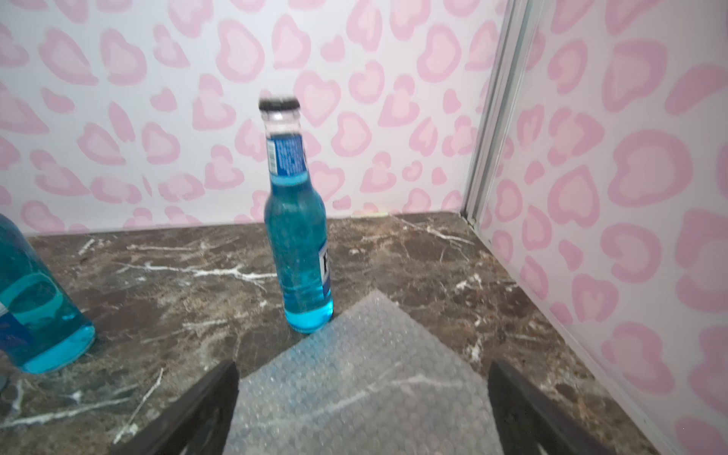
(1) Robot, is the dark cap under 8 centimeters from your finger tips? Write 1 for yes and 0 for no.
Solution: 0
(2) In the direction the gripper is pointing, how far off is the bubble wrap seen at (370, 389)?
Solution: 8.4 centimeters in the pointing direction.
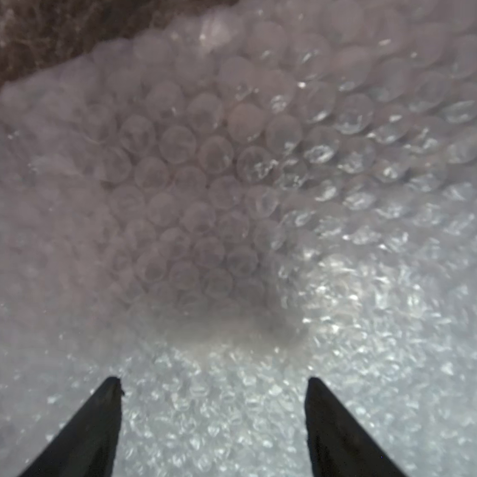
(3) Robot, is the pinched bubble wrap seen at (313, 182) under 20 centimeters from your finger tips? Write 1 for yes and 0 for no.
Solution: 1
